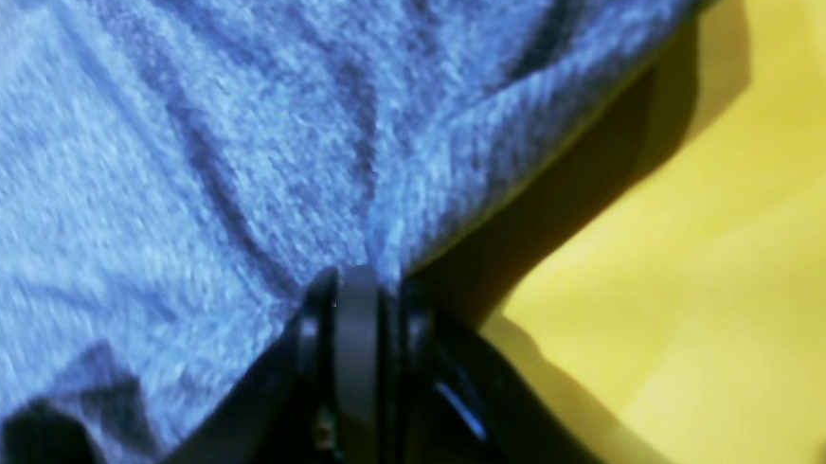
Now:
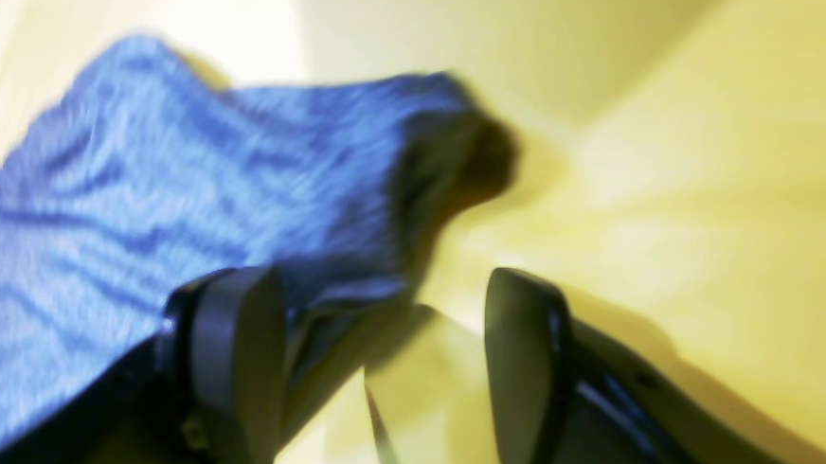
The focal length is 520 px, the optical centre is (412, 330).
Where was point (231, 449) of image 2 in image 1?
on the gripper
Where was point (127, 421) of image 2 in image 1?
on the gripper
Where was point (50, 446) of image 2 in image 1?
on the gripper
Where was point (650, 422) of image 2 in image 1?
on the gripper
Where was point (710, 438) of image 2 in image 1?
on the gripper
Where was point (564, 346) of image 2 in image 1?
on the gripper
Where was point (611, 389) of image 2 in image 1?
on the gripper
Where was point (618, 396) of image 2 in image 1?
on the gripper
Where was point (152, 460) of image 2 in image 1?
on the gripper
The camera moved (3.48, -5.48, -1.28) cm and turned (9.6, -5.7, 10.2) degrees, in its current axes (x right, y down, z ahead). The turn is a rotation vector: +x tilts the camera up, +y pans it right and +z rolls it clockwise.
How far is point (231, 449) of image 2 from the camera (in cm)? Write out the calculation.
Match in image 1: it moves with the camera, so can't triangulate
Depth ≈ 8.8 cm
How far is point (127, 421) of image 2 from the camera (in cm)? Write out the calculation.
Match in image 1: it moves with the camera, so can't triangulate
Depth ≈ 7.2 cm
